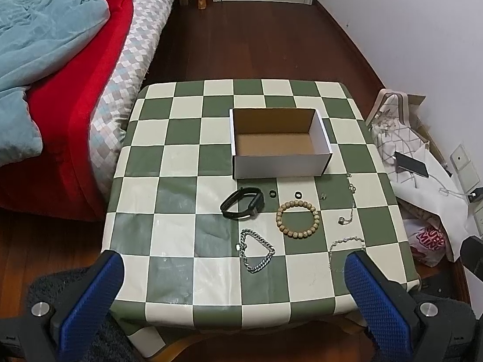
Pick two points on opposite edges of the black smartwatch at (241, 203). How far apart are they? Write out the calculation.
Physical span ≈ 7.6 cm
Endpoints: (220, 208), (263, 198)
Apparent span = √((263 − 220)² + (208 − 198)²) = 44 px
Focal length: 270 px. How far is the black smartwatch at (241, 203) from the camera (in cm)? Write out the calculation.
Distance from the camera = focal length × physical span ÷ apparent span = 270 × 7.6 ÷ 44 = 46.6 cm
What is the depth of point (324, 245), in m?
0.431
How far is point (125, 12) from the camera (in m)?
0.894
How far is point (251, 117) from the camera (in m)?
0.534
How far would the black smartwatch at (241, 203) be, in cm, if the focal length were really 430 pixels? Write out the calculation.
Distance from the camera = focal length × physical span ÷ apparent span = 430 × 7.6 ÷ 44 = 74.3 cm
